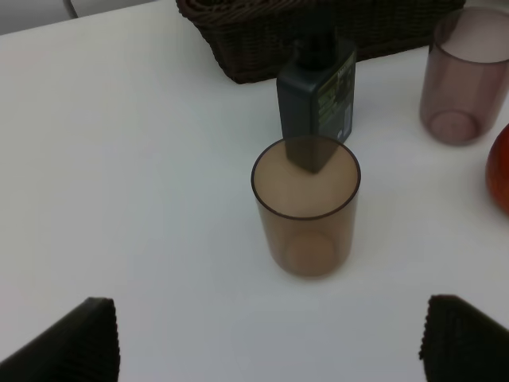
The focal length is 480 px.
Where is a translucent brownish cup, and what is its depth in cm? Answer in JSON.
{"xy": [305, 177], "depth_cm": 36.7}
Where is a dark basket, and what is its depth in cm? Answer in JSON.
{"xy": [244, 31], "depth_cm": 46.0}
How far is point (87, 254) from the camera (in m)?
0.421
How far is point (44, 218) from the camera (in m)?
0.450
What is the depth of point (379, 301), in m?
0.360
